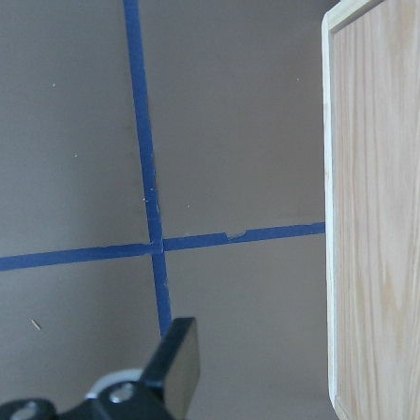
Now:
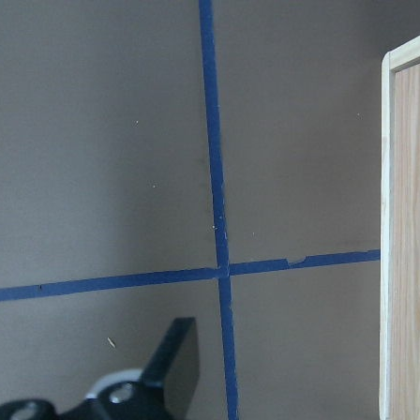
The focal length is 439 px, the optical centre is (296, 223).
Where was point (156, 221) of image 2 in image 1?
[79, 194]
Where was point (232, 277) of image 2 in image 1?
[166, 253]
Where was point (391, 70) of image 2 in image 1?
[330, 31]
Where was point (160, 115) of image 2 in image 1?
[80, 78]
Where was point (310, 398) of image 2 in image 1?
[256, 378]
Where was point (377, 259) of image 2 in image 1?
[321, 232]
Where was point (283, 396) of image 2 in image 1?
[227, 376]
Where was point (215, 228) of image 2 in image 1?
[145, 201]
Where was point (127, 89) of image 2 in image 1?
[40, 49]
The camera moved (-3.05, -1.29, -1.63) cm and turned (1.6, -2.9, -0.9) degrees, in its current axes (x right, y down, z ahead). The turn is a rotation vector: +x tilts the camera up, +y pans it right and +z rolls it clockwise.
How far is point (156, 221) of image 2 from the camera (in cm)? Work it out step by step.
In image 1: (79, 194)
Lens distortion: small
Corrected for the turn = (79, 194) rotated by (-1.6, 2.9, 0.9) degrees = (107, 204)
Parallax in x = 107 - 156 = -49 px
Pixels from centre = 107 - 296 = -189 px
Depth = (focal length · move right - pixels from centre · move ahead) / parallax = (439 · (-3.05) - (-189) · (-1.63)) / (-49) = (-1338.95 - 308.07) / (-49) = -1647.02 / (-49) = 33.6 cm
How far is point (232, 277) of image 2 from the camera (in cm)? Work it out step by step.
In image 1: (166, 253)
Lens distortion: small
Corrected for the turn = (166, 253) rotated by (-1.6, 2.9, 0.9) degrees = (189, 263)
Parallax in x = 189 - 232 = -43 px
Pixels from centre = 189 - 296 = -107 px
Depth = (focal length · move right - pixels from centre · move ahead) / parallax = (439 · (-3.05) - (-107) · (-1.63)) / (-43) = (-1338.95 - 174.41) / (-43) = -1513.36 / (-43) = 35.2 cm
